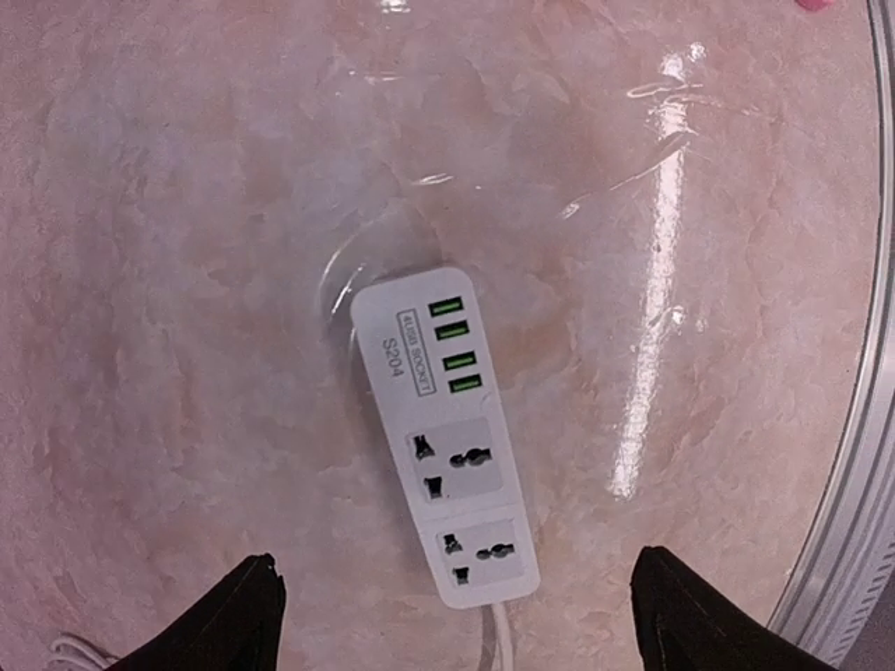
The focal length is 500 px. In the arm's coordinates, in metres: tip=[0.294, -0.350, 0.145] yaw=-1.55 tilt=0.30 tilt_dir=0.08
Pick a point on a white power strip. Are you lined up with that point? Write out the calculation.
White power strip: pixel (417, 322)
Where the gripper would land: (457, 421)
Offset right in the picture ≈ -0.014 m
Offset up in the picture ≈ 0.040 m
Picture right, in the arm's axes = (cos(yaw), sin(yaw)) = (cos(-1.55), sin(-1.55)) = (0.021, -1.000)
Picture up, in the arm's axes = (-sin(yaw), cos(yaw)) = (1.000, 0.021)
Move = offset right * picture right + offset up * picture up = -0.014 * (0.021, -1.000) + 0.040 * (1.000, 0.021) = (0.040, 0.015) m
New position = tip + move = (0.294, -0.350) + (0.040, 0.015) = (0.334, -0.335) m
Distance to move = sqrt(0.040^2 + 0.015^2) = 0.043 m
Lined up (within 0.02 m)? 0.043 >= 0.02, so no
